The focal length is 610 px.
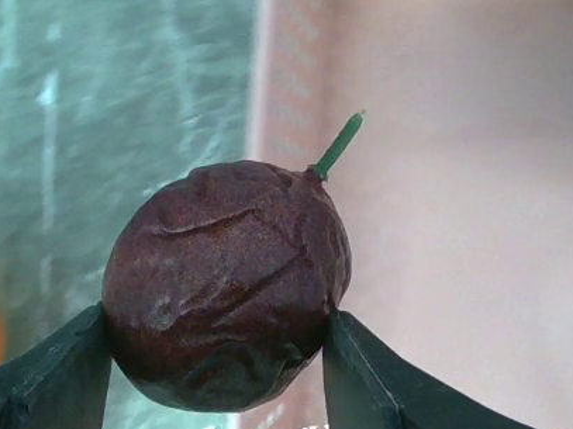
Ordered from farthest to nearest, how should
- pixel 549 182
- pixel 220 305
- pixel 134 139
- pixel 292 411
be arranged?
pixel 134 139
pixel 292 411
pixel 549 182
pixel 220 305

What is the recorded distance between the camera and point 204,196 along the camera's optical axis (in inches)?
5.46

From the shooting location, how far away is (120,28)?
1.187 feet

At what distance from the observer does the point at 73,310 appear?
0.37 meters

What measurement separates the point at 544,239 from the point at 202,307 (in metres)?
0.23

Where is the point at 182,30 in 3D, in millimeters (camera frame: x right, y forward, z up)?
(-61, 352, 106)

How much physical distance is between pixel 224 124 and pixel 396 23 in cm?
10.5

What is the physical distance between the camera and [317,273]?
133mm

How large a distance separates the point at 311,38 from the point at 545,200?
13.8cm

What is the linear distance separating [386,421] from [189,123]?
0.953 ft

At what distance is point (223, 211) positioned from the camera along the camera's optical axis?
13.5 centimetres

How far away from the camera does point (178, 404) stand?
0.435 ft

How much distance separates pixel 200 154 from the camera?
1.148 ft

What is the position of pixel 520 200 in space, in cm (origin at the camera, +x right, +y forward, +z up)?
(11.4, 30.7, 0.7)

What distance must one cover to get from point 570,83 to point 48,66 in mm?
293

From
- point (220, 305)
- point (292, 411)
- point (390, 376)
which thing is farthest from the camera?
point (292, 411)

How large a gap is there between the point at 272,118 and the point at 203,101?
0.322 feet

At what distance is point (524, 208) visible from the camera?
30.7 cm

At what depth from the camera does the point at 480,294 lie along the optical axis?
0.31 metres

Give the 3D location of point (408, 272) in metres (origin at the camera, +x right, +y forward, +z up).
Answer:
(0.063, 0.320, -0.030)

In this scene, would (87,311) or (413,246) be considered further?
(413,246)

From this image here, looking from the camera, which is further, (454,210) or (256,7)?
(256,7)

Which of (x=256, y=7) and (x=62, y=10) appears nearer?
(x=256, y=7)
